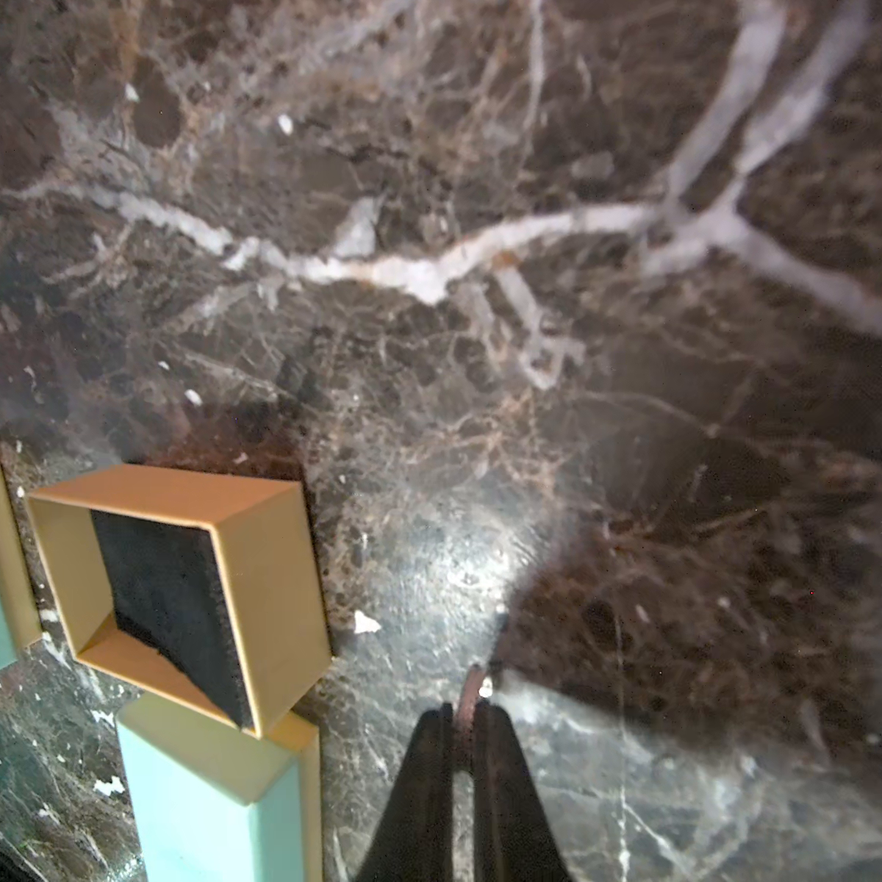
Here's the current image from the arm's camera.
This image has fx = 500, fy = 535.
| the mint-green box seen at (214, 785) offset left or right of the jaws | left by 6 centimeters |
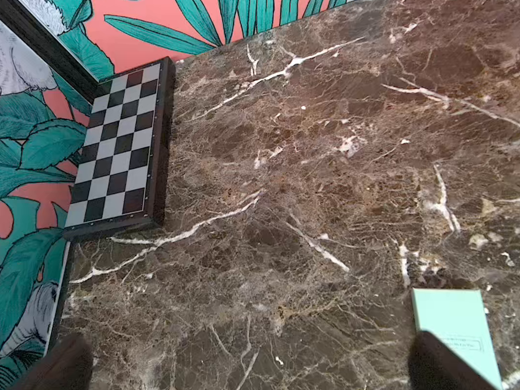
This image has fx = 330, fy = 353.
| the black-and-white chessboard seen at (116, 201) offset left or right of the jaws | left by 18 centimeters |
